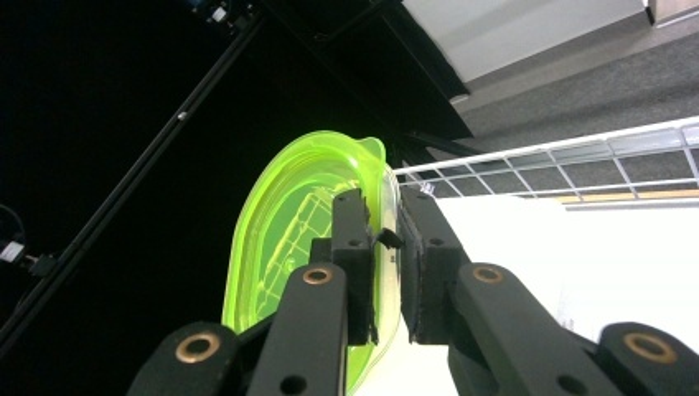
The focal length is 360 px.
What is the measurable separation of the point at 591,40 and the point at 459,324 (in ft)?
6.362

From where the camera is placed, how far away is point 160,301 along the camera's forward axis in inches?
39.42

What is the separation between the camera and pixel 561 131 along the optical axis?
4.591ft

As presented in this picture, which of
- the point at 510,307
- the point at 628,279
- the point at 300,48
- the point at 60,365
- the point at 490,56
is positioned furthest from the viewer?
the point at 490,56

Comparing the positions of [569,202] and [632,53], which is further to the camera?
[632,53]

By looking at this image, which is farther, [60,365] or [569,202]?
[60,365]

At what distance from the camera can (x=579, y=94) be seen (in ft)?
4.698

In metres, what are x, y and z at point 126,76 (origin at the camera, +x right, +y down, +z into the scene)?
(-0.612, -0.332, 0.978)

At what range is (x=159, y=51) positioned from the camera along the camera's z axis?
40.58 inches

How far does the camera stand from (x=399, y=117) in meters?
1.604

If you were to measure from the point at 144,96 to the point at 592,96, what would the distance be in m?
1.578

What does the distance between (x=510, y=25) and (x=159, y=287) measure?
69.41 inches

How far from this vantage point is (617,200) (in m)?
0.198

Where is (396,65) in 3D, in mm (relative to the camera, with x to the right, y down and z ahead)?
(183, -509, 1378)

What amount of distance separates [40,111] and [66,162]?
5.17 inches

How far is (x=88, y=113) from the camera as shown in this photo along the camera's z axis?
0.921 meters

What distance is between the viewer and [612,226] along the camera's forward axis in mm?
193

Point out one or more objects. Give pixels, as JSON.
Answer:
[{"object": "green lid", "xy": [289, 248]}]
